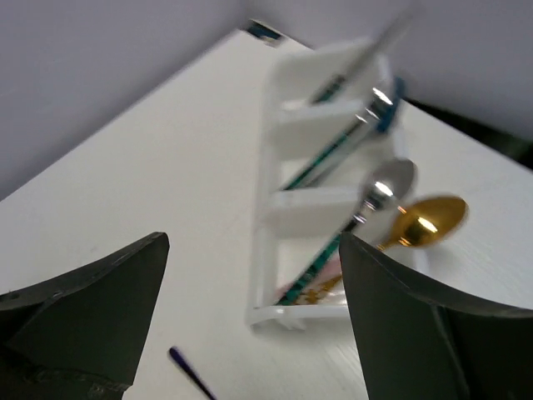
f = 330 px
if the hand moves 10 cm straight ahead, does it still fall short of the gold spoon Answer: no
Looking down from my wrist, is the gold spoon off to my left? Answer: no
